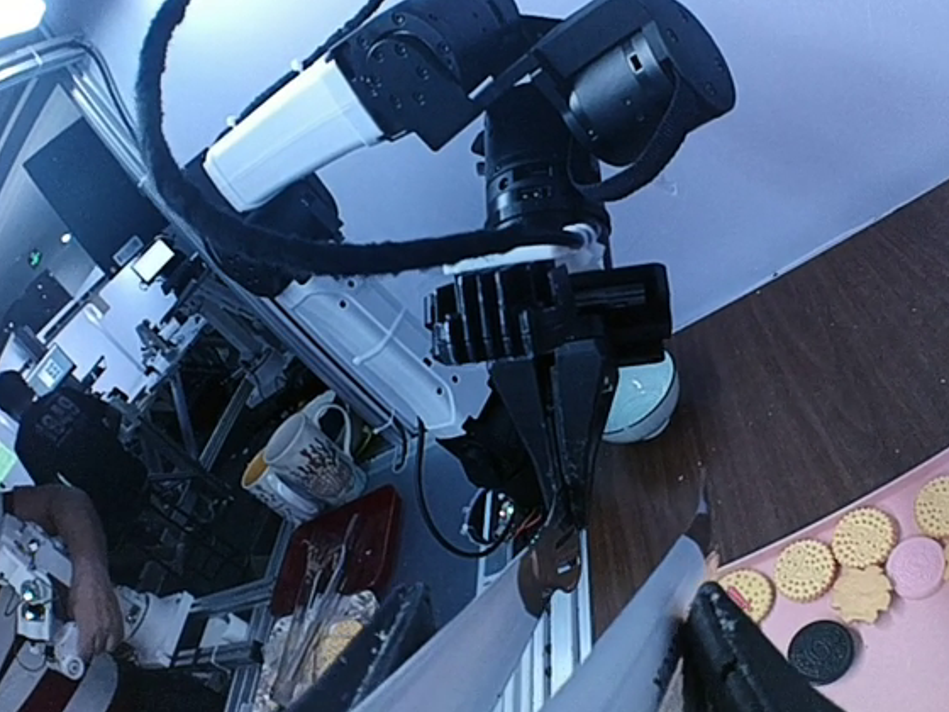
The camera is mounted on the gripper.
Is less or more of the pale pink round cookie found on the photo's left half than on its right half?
less
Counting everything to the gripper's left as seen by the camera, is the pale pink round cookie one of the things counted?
no
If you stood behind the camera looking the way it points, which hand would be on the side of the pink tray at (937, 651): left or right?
right
